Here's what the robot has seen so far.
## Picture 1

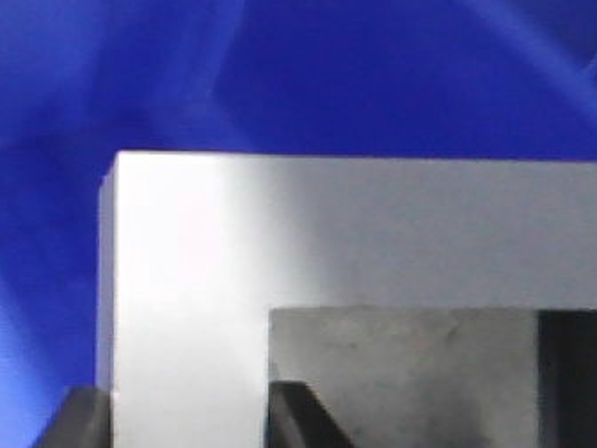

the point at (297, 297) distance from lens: 11.1 cm
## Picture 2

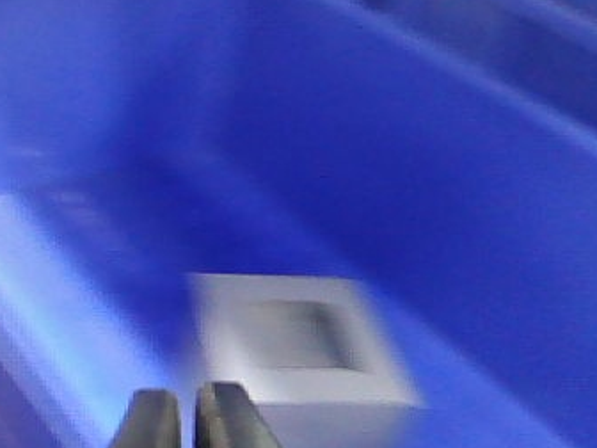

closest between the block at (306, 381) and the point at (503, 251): the block at (306, 381)
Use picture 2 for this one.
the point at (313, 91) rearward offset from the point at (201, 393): 51.4 cm
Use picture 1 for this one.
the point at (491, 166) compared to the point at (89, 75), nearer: the point at (491, 166)
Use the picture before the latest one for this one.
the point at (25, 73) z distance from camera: 43.3 cm
